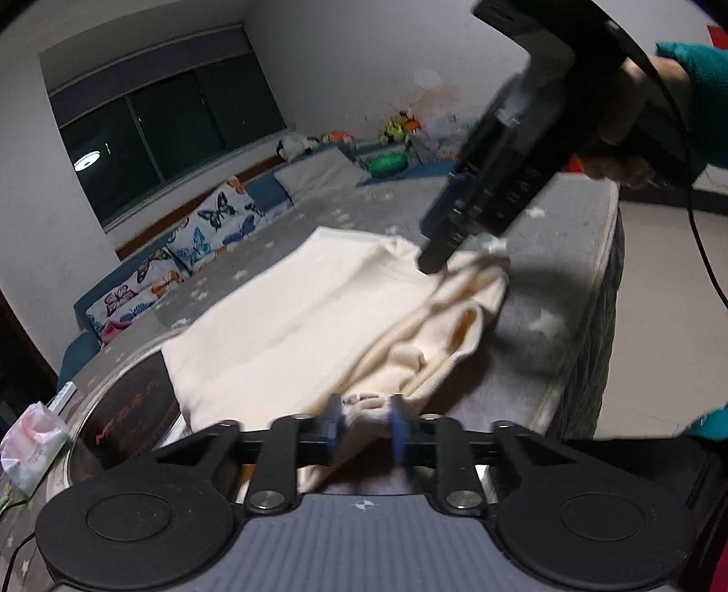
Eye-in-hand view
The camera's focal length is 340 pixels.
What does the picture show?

Two black grippers are at a table covered in a grey star-patterned cloth, with a cream piece of fabric lying on it.

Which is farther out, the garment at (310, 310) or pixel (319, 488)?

The garment at (310, 310)

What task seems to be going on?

Someone seems to be folding or arranging a cream cloth with two grippers.

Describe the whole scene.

A cream cloth lies partly folded on a table with a grey star-patterned cover, with one black gripper in the foreground and another held by a person in a teal sleeve at the right. Behind the table are a blue seat with butterfly-patterned cushions, some colourful toys and a dark window in a pale wall.

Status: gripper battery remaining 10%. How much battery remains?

10%

